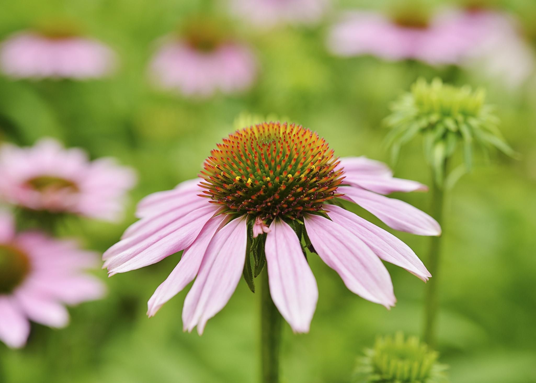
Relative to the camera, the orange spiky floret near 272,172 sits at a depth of 21.5 cm.
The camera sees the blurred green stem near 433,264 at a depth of 23.3 cm.
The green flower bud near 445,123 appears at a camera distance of 23.0 cm.
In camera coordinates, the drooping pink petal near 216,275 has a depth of 18.8 cm.
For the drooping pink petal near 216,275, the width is 1.0 cm.
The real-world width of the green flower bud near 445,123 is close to 3.9 cm.
